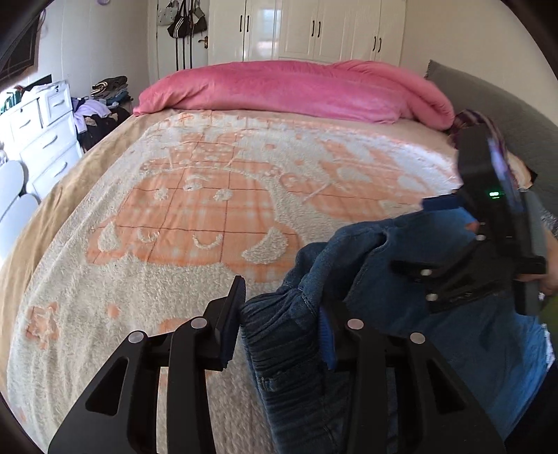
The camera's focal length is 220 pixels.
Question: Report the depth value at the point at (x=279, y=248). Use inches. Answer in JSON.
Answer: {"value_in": 8.4}

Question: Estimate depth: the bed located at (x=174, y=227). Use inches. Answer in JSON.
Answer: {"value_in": 8.6}

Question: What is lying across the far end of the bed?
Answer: A rolled-up pink blanket is lying across the far end of the bed.

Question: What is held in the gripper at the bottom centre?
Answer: It is a piece of dark blue fabric.

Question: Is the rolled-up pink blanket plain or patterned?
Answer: Plain

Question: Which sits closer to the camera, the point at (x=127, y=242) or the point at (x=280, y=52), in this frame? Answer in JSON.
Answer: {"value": "point at (x=127, y=242)"}

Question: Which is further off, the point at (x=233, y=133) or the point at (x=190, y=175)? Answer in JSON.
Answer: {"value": "point at (x=233, y=133)"}

